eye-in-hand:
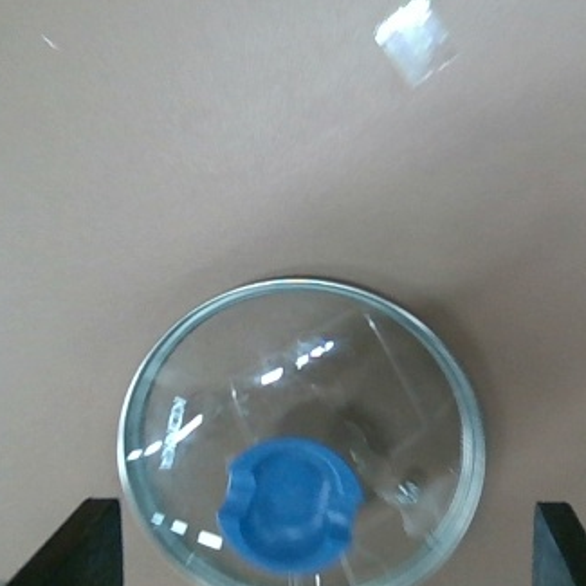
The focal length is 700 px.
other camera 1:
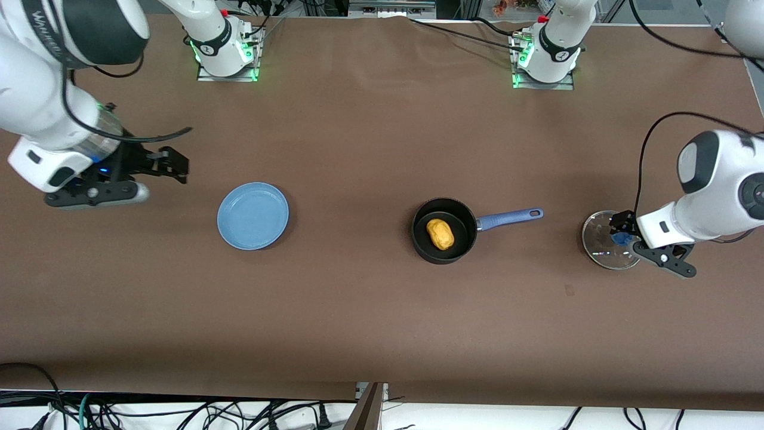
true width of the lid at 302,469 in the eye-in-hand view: 17.0cm
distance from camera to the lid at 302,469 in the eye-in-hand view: 27.5cm
